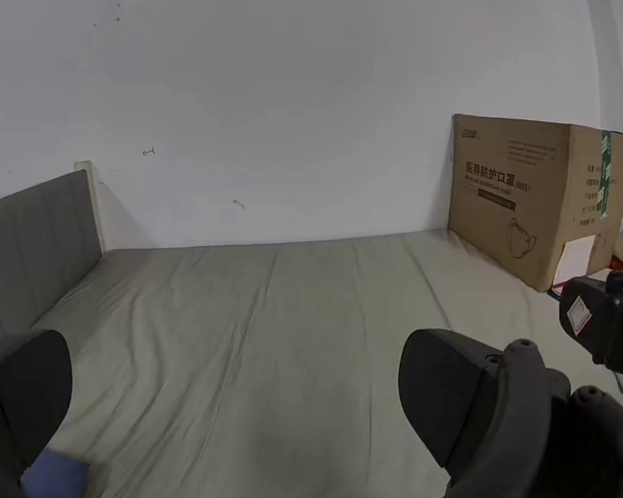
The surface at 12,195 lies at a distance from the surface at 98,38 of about 28.2 in.
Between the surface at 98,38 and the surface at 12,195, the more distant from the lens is the surface at 98,38.
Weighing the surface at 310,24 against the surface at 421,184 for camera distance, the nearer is the surface at 310,24.
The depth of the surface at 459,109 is 45.5 in.
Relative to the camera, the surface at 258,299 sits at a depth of 33.0 in.
